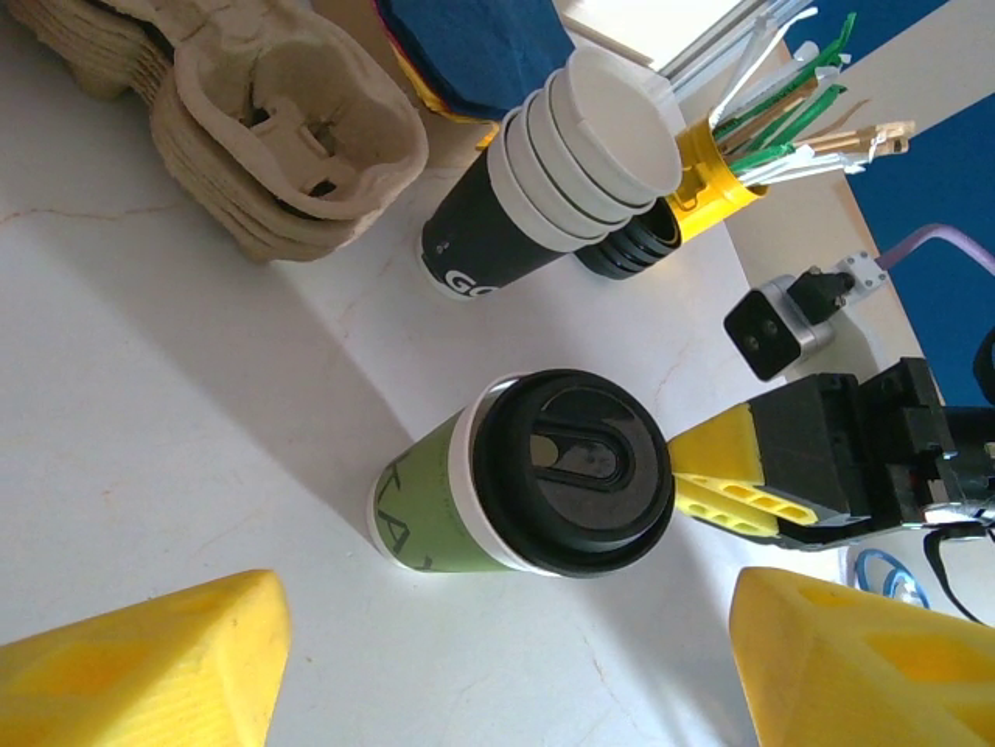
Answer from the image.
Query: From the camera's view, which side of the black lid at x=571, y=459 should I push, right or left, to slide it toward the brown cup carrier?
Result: Right.
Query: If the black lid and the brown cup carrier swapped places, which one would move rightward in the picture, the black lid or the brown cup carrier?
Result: The brown cup carrier.
